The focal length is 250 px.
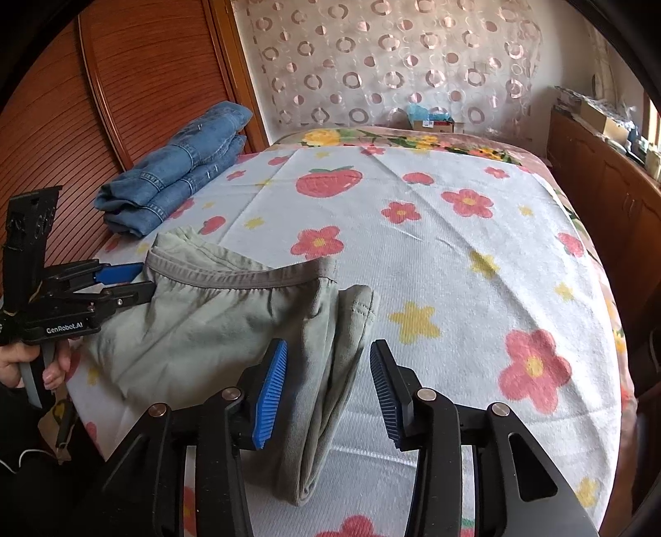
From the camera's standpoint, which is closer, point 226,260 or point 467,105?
point 226,260

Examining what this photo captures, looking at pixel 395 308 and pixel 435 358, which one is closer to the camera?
pixel 435 358

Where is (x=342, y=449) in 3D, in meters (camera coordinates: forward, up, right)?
(0.107, -0.080, 0.006)

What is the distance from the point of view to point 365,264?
18.9 centimetres

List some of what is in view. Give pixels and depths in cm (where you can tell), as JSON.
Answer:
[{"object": "pants", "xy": [231, 326], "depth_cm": 15.6}, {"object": "curtain", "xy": [393, 62]}]

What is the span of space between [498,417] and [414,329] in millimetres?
84

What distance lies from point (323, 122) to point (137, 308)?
2.126m

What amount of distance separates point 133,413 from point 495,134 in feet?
7.371

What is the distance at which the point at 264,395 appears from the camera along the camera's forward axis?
0.080 metres

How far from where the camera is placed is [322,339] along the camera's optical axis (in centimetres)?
13.2

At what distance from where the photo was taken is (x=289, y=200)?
0.913ft

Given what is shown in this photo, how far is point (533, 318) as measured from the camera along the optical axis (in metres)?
0.127

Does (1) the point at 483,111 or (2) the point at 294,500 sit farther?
(1) the point at 483,111

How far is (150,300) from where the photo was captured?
18.4cm

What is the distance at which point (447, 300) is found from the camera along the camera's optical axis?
0.151m

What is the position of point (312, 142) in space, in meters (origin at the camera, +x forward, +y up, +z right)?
(1.137, 0.704, -0.082)

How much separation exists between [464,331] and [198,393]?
0.160 m

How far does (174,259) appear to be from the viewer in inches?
7.83
